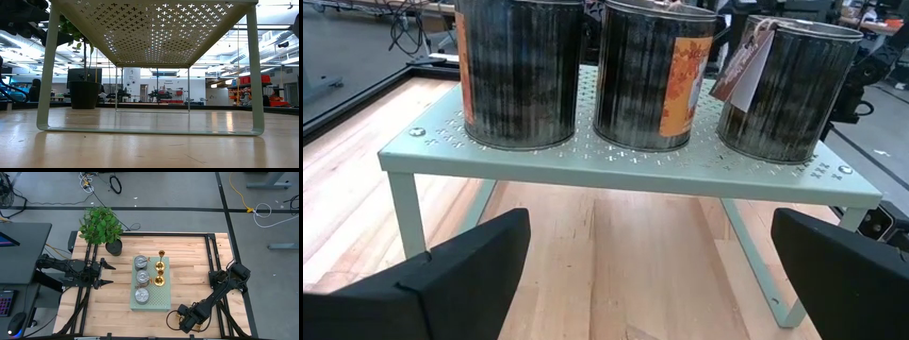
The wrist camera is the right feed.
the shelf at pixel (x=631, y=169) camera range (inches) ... 8.7
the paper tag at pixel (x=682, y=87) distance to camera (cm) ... 22.4
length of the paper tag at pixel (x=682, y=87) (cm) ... 6.5
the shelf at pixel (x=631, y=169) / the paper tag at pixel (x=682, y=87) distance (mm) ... 63
